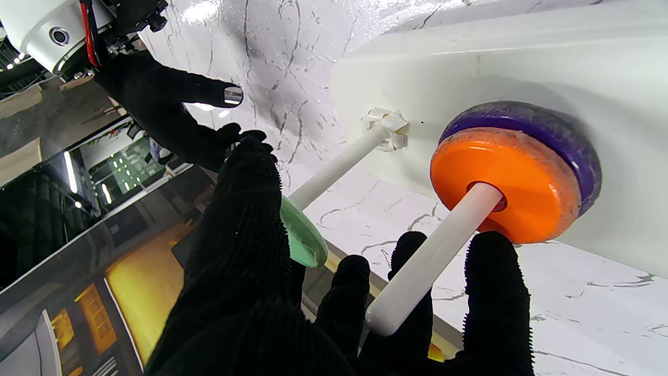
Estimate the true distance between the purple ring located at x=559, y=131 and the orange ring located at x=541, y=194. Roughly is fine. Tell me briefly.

Around 19 millimeters, point to point.

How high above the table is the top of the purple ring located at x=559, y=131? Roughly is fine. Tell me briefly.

Its top is 50 millimeters up.

